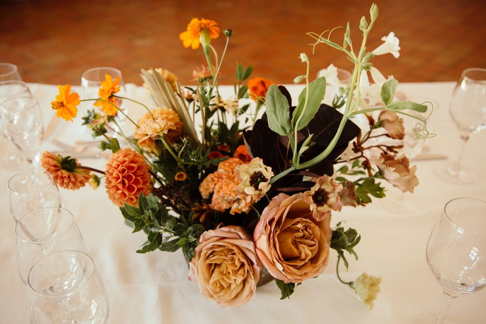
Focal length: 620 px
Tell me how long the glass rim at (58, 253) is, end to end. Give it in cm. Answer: 7.3 centimeters
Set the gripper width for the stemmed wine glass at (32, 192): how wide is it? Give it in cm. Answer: 6.2 centimeters
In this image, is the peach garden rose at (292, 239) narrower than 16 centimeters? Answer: Yep
